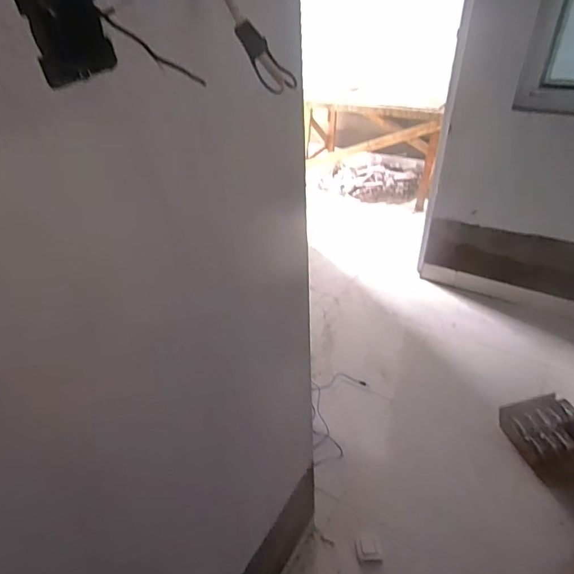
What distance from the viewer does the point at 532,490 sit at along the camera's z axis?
1484 mm

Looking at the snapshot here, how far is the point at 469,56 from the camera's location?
1735 mm

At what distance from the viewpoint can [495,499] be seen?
1.48m

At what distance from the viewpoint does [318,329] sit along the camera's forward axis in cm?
215.3

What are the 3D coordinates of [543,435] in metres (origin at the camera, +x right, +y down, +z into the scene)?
(0.916, 0.541, 1.584)

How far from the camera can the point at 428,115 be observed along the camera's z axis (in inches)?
98.47

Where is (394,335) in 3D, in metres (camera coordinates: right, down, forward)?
(0.496, 0.234, 2.046)

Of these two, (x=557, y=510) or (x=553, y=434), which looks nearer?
(x=557, y=510)

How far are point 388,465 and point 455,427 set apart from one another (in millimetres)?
303

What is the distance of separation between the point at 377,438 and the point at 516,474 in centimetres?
47.9

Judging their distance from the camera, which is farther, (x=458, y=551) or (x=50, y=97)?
(x=458, y=551)

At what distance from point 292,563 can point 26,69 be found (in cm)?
145.8

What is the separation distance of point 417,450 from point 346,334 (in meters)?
0.66

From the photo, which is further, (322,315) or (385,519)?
(322,315)

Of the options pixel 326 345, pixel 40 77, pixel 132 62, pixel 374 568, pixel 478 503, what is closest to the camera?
pixel 40 77

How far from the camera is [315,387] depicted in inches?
67.29

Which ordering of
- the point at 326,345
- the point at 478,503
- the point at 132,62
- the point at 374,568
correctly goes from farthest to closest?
the point at 326,345 > the point at 478,503 > the point at 374,568 > the point at 132,62

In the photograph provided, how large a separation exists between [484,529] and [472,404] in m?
0.45

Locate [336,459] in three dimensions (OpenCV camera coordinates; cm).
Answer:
(17.9, 64.5, 157.7)

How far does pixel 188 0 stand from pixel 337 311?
1.87m

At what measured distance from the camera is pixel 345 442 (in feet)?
5.30

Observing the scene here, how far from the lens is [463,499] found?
149.8cm

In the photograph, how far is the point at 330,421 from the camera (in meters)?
1.65
